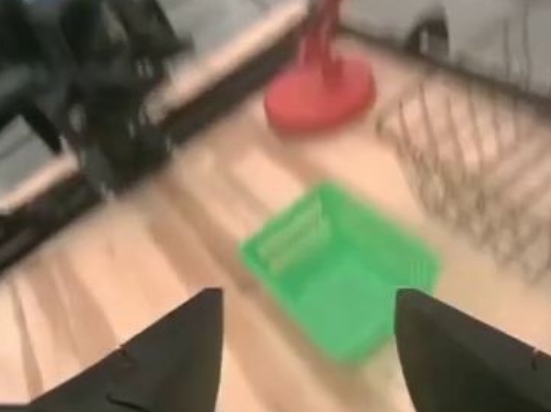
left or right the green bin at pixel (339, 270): right
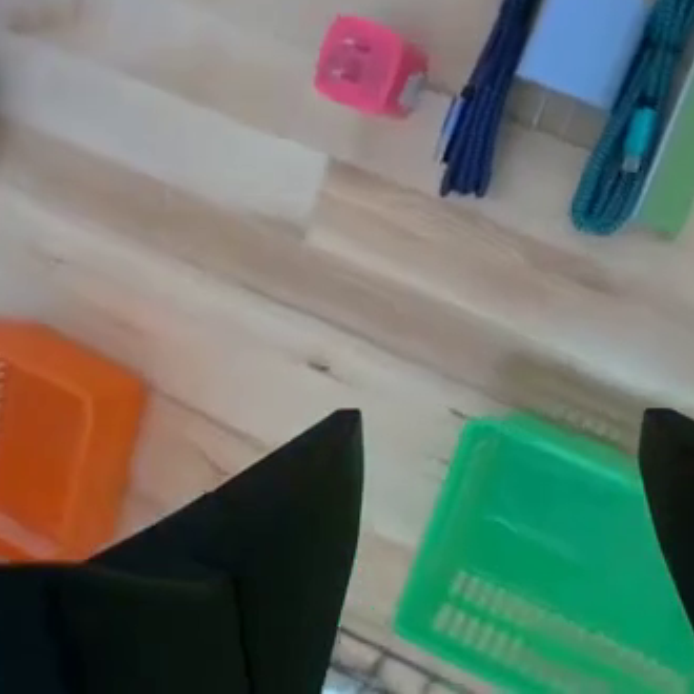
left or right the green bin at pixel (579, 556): right
